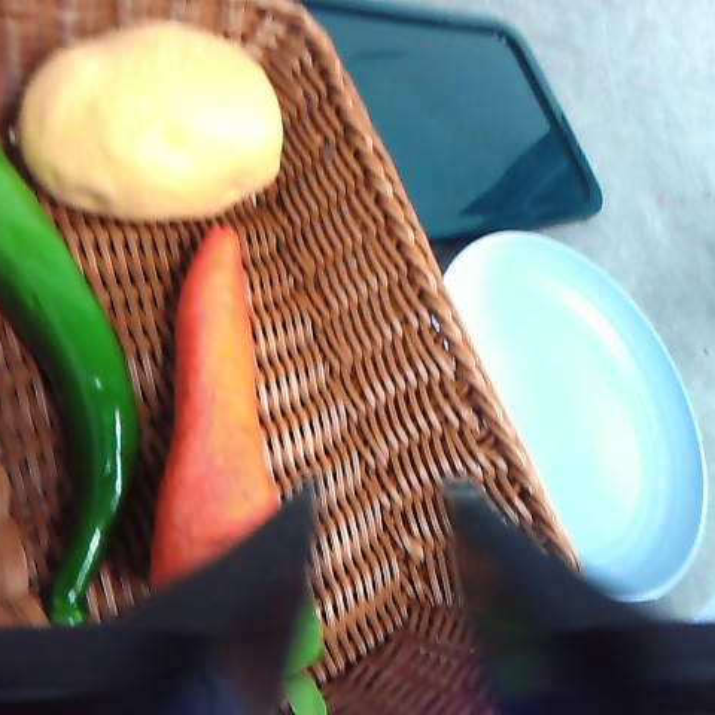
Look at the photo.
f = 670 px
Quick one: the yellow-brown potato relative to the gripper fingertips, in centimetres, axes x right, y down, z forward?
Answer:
(-7.6, -10.4, 8.9)
